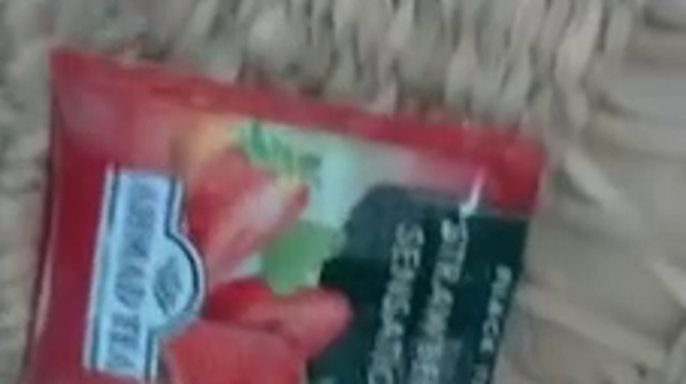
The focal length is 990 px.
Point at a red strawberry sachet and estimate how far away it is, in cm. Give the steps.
Pixel: (285, 252)
Endpoints: (42, 252), (500, 335)
Span in the image = sqrt((500 - 42)^2 + (335 - 252)^2) = 465 px
Actual span ≈ 7.3 cm
Depth = focal length * actual span / span in the image = 990 * 7.3 / 465 = 15.5 cm
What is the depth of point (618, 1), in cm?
14.7
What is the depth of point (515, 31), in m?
0.149
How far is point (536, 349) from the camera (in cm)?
15.8
